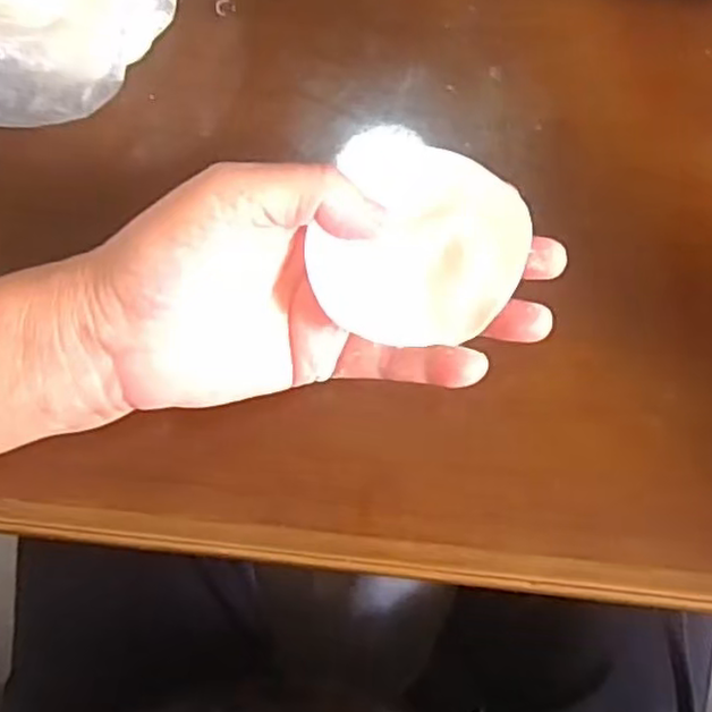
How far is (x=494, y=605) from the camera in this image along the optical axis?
20.61 inches

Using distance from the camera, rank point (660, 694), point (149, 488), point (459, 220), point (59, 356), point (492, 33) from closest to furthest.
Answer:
point (59, 356) < point (459, 220) < point (149, 488) < point (492, 33) < point (660, 694)

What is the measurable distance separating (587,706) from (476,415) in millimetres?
299

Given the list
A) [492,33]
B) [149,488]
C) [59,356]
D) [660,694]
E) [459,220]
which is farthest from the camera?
[660,694]

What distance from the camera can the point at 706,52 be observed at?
0.34m

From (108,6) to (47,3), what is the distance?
0.078 ft

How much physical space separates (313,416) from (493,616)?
0.955 feet

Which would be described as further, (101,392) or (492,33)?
(492,33)

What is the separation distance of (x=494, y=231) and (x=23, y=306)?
0.16 m

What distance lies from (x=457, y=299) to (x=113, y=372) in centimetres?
11.8

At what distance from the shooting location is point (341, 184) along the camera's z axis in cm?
23.5

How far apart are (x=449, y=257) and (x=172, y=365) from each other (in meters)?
0.10

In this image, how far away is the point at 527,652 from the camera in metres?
0.51

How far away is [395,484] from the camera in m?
0.29

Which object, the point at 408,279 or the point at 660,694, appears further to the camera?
the point at 660,694

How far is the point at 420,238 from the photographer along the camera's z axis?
270 millimetres

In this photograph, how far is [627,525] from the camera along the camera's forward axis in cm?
28.6

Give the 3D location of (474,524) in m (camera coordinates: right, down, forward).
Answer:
(0.043, 0.060, 0.290)

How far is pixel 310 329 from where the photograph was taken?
10.78 inches

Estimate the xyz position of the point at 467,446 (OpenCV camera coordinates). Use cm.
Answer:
(4.1, 3.3, 29.2)

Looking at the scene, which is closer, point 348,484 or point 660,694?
point 348,484

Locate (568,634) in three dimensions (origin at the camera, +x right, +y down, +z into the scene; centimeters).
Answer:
(13.3, 17.3, 50.8)

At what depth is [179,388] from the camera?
0.26 meters
